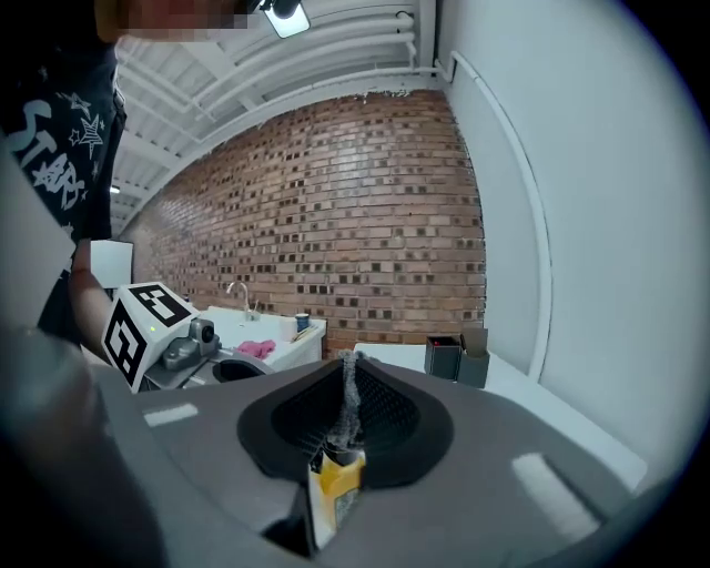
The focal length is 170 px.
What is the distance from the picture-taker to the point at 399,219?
2.588 feet

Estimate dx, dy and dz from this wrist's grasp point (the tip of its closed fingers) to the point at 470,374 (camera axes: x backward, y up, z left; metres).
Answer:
(-0.253, -0.208, -0.326)

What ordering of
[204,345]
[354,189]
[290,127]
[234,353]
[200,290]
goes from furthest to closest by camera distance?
[200,290] → [290,127] → [354,189] → [234,353] → [204,345]

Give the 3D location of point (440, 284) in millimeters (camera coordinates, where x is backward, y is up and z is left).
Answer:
(-746, -32, -422)

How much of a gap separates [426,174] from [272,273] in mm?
1026

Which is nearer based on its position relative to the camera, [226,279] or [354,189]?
[354,189]

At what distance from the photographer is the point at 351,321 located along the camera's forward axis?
0.838 metres

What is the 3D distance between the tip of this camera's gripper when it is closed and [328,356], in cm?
85.2

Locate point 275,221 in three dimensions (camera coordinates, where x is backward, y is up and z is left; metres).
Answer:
(-0.940, 0.346, 0.472)

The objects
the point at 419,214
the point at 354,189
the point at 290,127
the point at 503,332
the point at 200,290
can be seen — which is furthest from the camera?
the point at 200,290

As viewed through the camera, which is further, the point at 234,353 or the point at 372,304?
the point at 372,304

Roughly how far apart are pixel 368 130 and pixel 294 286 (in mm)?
1042

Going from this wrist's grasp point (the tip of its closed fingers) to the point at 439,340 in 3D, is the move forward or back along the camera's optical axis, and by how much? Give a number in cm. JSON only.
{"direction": "forward", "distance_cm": 35.9}

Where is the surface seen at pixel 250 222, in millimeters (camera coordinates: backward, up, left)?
(-987, 371, 687)

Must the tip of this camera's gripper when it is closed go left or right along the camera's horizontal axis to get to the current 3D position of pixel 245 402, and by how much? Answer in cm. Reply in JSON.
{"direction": "left", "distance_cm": 3.2}

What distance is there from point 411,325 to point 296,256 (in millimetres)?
706

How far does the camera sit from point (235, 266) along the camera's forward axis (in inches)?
39.73

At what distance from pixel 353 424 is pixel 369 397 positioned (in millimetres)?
29

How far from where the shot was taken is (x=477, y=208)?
700mm

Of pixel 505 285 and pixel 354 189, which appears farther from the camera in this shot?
pixel 354 189

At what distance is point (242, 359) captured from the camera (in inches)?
5.80

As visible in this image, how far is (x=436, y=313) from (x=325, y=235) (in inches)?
27.11

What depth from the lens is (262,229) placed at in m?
0.962

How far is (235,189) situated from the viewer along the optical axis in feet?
3.385

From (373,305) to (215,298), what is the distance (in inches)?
45.94

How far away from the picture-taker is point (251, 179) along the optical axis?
39.37 inches

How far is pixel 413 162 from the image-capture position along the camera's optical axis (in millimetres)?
769
